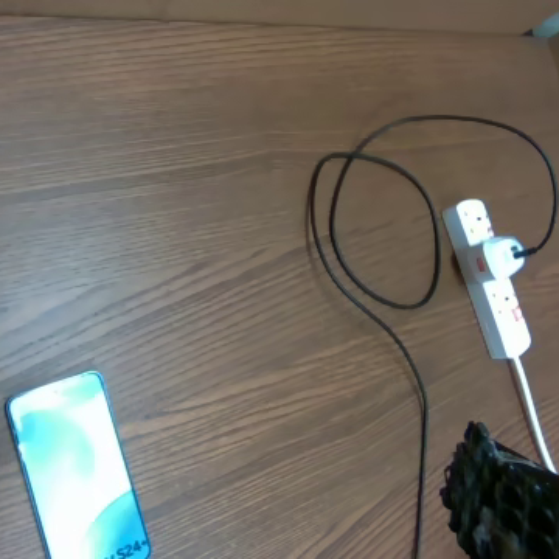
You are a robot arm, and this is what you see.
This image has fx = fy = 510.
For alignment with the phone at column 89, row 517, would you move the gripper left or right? For the phone at column 89, row 517, it's left.
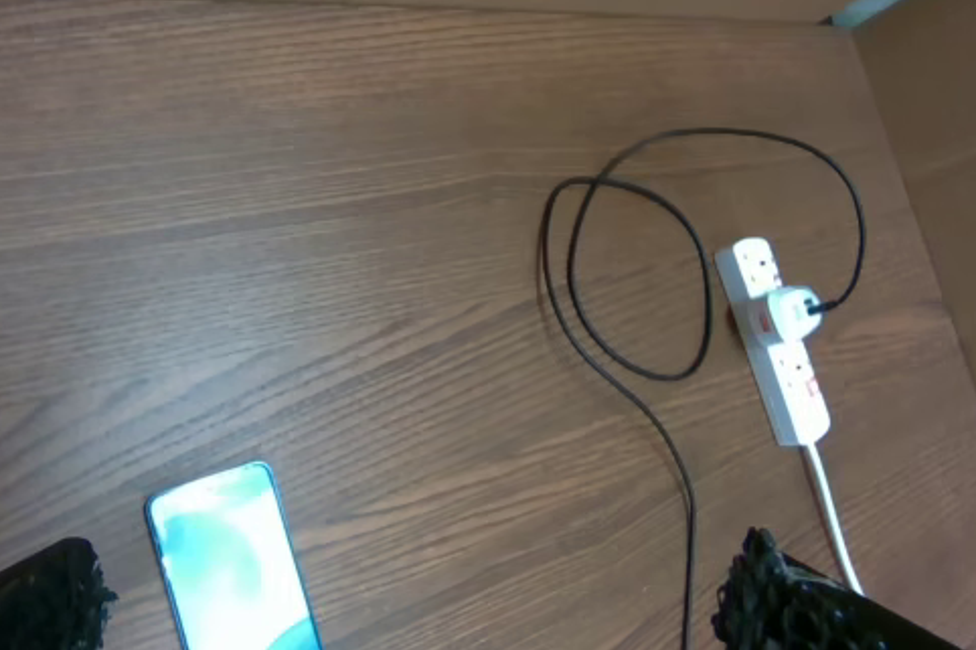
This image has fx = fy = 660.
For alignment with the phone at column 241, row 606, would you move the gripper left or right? For the phone at column 241, row 606, it's left.
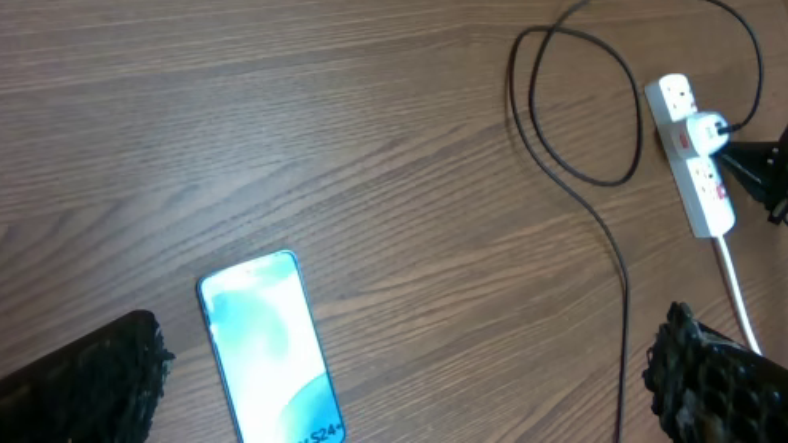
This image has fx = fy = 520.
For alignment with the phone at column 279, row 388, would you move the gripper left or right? For the phone at column 279, row 388, it's left.
